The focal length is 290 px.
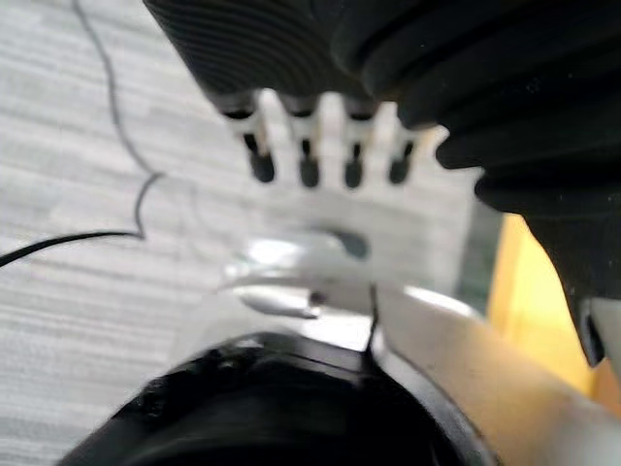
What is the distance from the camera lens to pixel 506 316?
0.417 metres

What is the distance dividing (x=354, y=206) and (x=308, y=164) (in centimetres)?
34.2

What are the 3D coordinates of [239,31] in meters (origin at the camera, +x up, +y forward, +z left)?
(0.048, 0.066, 0.018)

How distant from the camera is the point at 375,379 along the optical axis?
10.3cm

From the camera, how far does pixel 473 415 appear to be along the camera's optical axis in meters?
0.088

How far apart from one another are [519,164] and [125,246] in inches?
21.18

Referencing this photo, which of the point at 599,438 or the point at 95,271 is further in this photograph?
the point at 95,271

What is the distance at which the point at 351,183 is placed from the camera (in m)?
0.206

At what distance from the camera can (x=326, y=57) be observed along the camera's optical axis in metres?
0.076

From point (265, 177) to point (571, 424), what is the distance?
20.1 centimetres

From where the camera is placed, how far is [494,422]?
89 millimetres

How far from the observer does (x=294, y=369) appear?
98 mm

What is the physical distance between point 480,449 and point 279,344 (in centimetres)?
6.9

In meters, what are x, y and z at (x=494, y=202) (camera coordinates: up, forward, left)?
(0.012, 0.083, -0.050)

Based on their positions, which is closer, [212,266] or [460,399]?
[460,399]

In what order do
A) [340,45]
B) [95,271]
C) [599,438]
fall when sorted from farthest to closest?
1. [95,271]
2. [599,438]
3. [340,45]

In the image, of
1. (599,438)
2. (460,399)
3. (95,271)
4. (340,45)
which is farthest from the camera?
(95,271)

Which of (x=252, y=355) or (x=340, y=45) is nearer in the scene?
(x=340, y=45)

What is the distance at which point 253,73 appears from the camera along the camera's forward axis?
0.081 metres

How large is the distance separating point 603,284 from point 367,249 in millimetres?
460

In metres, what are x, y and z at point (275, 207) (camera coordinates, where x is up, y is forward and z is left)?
(0.065, 0.519, 0.075)

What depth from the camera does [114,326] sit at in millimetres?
469

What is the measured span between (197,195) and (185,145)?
3.44 inches
